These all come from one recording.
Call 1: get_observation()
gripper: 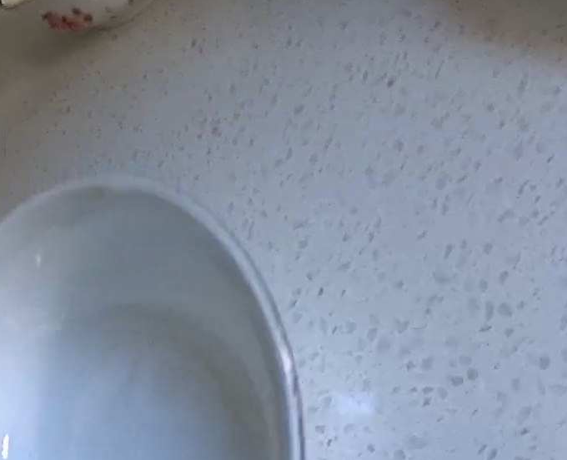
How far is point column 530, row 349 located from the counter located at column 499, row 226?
About 4.3 cm, straight-line.
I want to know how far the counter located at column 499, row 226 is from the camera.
The depth is 16.3 cm.
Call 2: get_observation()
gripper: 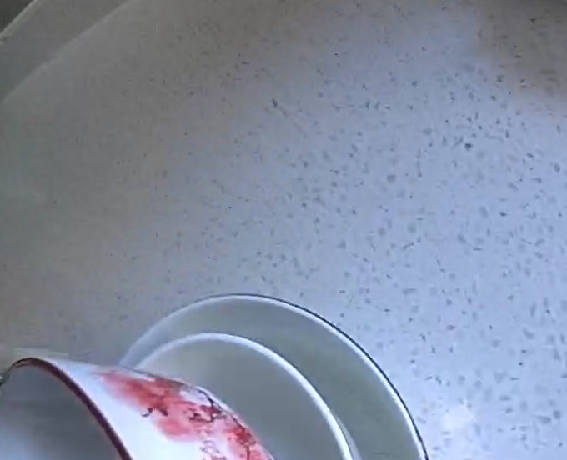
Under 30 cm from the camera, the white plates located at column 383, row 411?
yes
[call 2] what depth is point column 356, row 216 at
Close to 22.7 cm.
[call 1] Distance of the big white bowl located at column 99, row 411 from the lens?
17.3 cm or so.
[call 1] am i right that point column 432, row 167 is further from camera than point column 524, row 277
yes
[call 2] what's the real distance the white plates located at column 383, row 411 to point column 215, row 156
The distance is about 18.7 cm.
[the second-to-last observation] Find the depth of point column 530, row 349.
About 14.0 cm from the camera.
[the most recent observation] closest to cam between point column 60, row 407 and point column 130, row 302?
I'd say point column 60, row 407.
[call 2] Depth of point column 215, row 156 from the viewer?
Its depth is about 29.0 cm.
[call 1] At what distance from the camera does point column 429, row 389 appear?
It's roughly 14.6 cm from the lens.
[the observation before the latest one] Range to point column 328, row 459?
14.7 cm.
